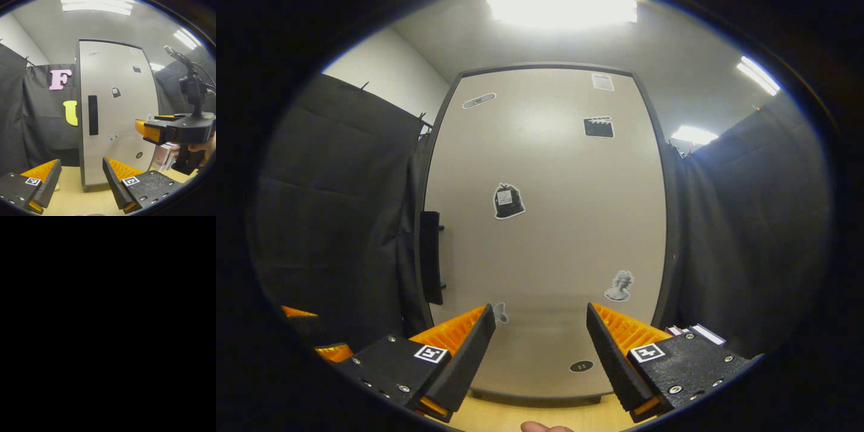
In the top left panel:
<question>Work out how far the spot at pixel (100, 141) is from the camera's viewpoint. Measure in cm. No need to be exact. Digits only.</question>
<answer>26</answer>
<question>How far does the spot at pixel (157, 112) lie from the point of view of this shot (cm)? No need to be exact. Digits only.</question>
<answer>33</answer>
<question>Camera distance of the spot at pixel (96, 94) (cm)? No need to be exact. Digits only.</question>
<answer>27</answer>
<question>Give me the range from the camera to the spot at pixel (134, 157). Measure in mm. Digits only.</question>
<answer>294</answer>
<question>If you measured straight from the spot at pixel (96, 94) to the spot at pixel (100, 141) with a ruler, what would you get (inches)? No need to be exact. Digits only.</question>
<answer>6</answer>
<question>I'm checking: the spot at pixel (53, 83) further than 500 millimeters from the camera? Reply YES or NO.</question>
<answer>YES</answer>
